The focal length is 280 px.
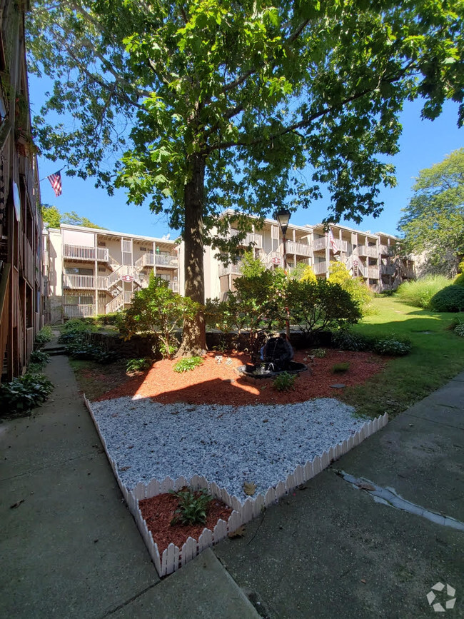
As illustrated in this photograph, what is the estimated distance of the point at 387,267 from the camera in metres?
33.3

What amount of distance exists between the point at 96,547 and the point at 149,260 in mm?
24681

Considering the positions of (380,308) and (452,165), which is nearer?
(380,308)

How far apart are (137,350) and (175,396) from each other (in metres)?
3.45

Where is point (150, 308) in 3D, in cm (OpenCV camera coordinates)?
(-187, -3, 639)

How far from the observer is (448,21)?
4648mm

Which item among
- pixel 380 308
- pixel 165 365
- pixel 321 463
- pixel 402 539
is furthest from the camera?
pixel 380 308

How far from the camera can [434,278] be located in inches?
739

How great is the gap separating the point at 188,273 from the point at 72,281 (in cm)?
1894

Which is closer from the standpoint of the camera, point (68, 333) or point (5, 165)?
point (5, 165)

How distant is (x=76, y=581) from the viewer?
1.61 m

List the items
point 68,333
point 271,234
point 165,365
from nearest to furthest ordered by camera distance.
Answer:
point 165,365, point 68,333, point 271,234

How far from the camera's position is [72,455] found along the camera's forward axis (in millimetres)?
3125

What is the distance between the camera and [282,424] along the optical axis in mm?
3734

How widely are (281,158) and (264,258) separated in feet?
57.0

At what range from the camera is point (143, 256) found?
82.1 feet

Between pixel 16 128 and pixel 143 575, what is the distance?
7.96 m

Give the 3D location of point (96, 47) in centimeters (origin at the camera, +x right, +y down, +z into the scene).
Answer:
(-378, -731, 774)

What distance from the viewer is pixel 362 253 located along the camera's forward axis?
3095 cm

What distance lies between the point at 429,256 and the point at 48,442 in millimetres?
31281

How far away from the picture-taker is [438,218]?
24.8 meters

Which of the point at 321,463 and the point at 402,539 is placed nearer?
the point at 402,539

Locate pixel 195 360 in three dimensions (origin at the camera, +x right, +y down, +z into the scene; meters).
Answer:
(-0.85, 1.21, 6.53)
